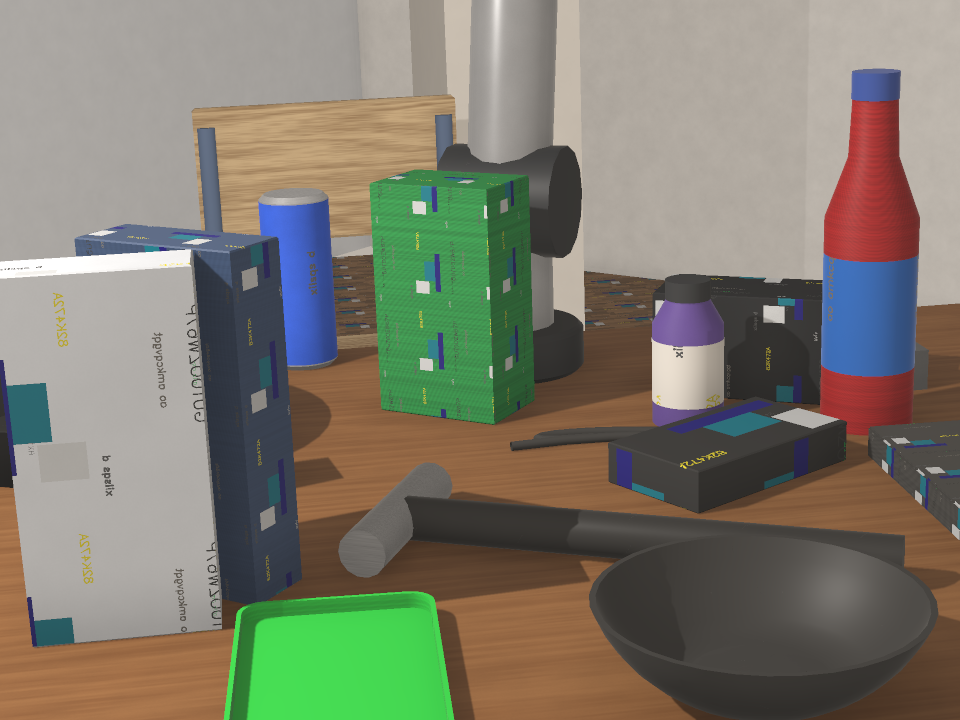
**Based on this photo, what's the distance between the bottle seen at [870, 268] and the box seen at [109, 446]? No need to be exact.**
50 cm

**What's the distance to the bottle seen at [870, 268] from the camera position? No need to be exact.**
103 cm

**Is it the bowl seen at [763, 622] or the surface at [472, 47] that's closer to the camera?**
The bowl seen at [763, 622]

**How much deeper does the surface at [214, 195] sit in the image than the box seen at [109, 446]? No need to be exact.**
183 cm

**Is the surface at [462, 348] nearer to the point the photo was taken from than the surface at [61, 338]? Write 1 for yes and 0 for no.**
0

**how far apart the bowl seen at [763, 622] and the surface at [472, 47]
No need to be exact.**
56 cm

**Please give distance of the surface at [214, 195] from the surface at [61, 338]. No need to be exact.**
188 cm

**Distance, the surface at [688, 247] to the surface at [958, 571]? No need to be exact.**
419 cm

